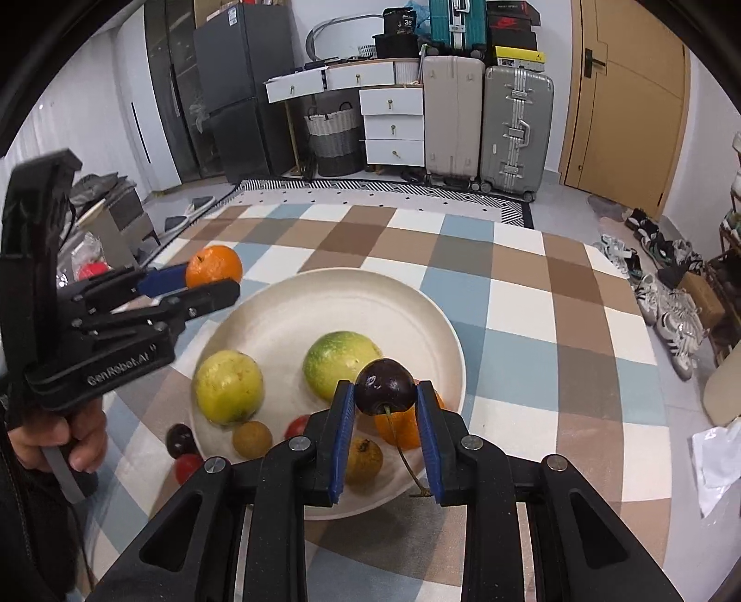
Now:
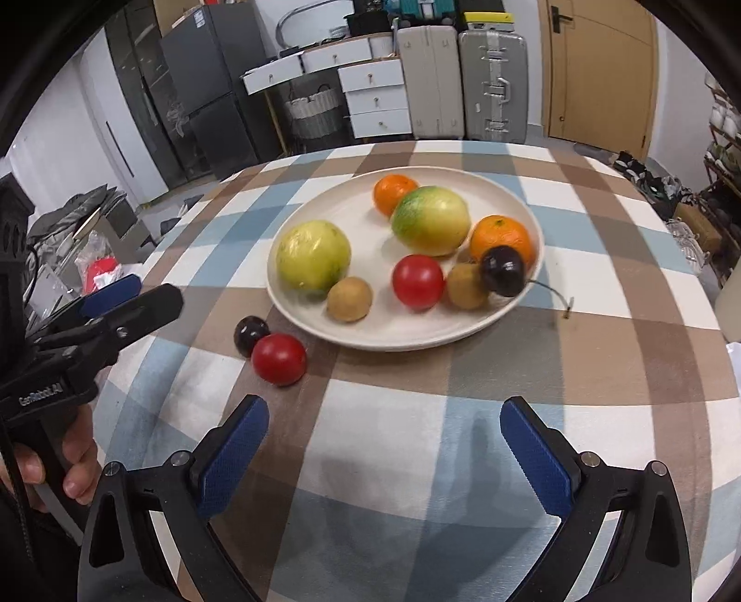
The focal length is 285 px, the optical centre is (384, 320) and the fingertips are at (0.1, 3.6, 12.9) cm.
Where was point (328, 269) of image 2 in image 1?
[232, 412]
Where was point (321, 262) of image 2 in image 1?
[225, 406]
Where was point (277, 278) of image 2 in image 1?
[196, 401]
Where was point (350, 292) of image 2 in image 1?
[245, 444]
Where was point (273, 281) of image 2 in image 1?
[193, 401]
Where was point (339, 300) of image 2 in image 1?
[239, 442]
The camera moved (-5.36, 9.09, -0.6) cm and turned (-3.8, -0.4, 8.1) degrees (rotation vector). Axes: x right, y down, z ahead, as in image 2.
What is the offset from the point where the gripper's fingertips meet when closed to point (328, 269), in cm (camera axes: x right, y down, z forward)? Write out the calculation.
Same point in image 1: (232, 412)
Lens distortion: too large to triangulate
Depth ~ 17.9 cm
Right of the camera = (x - centre x) * depth / focal length = (328 - 384) * 17.9 / 285 = -3.5 cm
Down from the camera = (y - centre y) * depth / focal length = (269 - 320) * 17.9 / 285 = -3.2 cm
Offset = (right, down, depth) - fingertips = (-3.5, -3.2, 17.9) - (0.1, 3.6, 12.9) = (-3.6, -6.8, 5.0) cm
Between the fingers? no
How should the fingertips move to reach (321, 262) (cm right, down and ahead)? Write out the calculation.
Same point in image 1: (225, 406)
Lens distortion: too large to triangulate
Depth ~ 17.6 cm
Right of the camera ~ -4.0 cm
Down from the camera ~ -3.7 cm
Offset = (right, down, depth) - fingertips = (-4.0, -3.7, 17.6) - (0.1, 3.6, 12.9) = (-4.1, -7.3, 4.7) cm
Between the fingers? no
